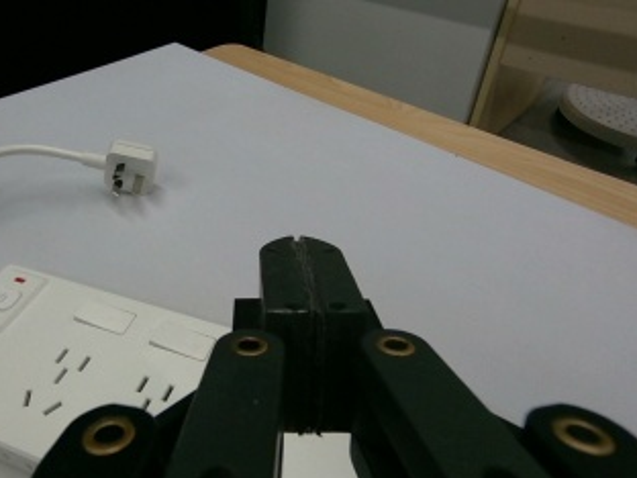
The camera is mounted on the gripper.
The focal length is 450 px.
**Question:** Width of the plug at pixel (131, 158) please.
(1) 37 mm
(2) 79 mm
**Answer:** 1

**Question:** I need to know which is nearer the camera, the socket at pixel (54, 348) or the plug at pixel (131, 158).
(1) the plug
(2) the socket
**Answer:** 2

